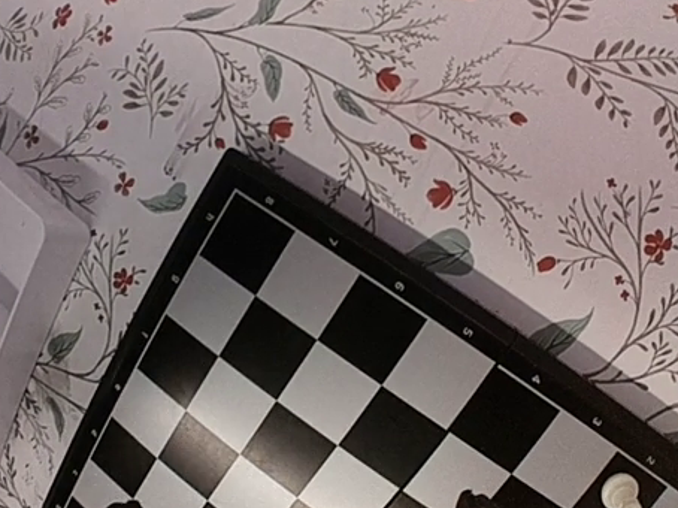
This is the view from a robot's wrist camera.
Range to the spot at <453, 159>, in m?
The camera is 0.207 meters from the spot at <453, 159>.
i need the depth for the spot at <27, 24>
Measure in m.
0.268 meters.
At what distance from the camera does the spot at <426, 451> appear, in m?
Estimated at 0.190 meters.
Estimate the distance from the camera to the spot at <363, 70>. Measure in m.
Roughly 0.217 meters.
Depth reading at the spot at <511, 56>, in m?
Close to 0.202 meters.
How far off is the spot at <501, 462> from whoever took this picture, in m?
I'd say 0.183 meters.
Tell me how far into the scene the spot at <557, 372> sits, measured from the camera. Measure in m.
0.180 meters, roughly.
